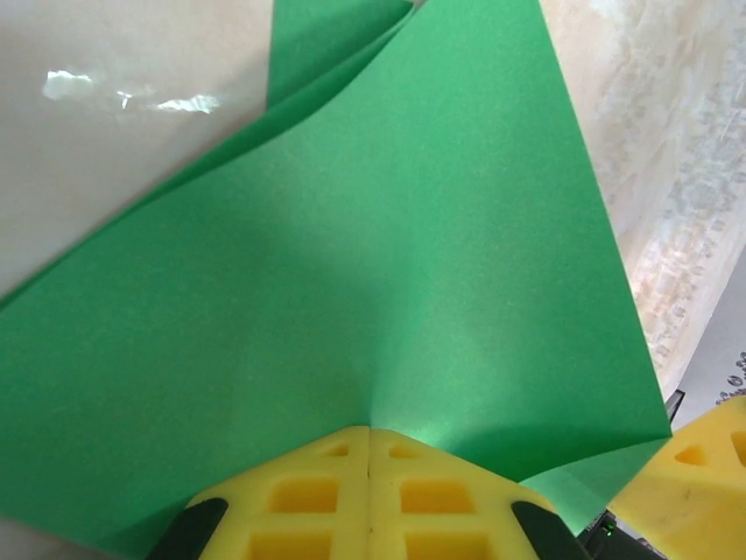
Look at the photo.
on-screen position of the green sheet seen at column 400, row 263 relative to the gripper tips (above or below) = above
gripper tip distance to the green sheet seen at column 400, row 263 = 4.1 cm
